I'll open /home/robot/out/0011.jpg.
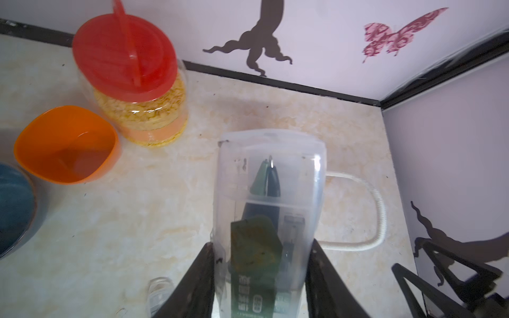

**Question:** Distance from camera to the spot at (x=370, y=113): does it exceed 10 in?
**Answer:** Yep

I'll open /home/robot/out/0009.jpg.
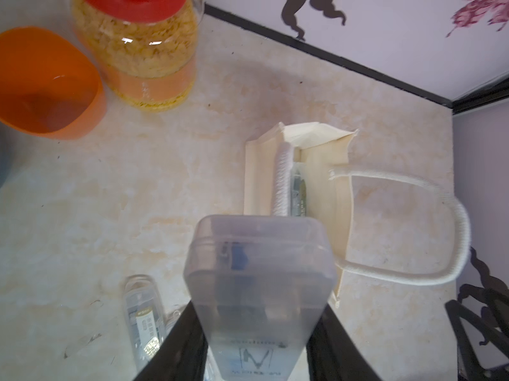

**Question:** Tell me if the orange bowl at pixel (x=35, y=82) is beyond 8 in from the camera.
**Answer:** Yep

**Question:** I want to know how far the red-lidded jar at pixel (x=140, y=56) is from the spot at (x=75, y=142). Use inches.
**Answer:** 7.1 in

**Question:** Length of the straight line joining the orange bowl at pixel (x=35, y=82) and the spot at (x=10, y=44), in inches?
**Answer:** 2.0 in

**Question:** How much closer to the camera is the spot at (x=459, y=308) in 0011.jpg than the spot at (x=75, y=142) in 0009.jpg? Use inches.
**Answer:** 4.1 in

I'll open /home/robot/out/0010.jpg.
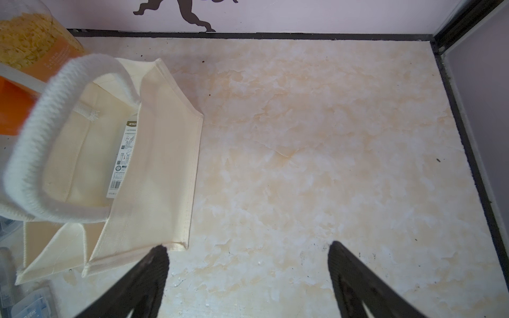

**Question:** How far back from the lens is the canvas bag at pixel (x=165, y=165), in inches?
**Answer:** 10.1 in

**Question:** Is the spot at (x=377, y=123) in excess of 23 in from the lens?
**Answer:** Nope

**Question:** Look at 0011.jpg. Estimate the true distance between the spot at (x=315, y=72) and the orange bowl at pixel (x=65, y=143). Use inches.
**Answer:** 24.4 in

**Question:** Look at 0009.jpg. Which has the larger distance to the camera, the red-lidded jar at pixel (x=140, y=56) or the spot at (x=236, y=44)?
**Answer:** The spot at (x=236, y=44)

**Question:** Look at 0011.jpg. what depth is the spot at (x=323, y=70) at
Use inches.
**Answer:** 21.8 in

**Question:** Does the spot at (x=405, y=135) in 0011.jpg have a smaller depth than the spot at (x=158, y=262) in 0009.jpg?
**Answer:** Nope

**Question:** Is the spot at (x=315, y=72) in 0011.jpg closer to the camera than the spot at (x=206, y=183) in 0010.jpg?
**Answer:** Nope

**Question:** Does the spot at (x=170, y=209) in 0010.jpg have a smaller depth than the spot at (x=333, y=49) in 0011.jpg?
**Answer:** Yep

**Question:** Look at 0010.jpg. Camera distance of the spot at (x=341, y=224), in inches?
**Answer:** 11.9 in

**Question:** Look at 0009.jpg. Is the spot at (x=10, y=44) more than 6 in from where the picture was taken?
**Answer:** Yep

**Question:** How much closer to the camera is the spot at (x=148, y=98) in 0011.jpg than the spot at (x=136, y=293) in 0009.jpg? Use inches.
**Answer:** 3.7 in

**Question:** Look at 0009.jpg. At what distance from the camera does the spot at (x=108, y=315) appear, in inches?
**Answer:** 12.2 in

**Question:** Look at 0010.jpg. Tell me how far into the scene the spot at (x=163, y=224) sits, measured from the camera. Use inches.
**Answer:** 10.2 in

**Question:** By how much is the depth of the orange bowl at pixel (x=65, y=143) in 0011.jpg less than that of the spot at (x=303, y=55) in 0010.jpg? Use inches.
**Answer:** 3.6 in

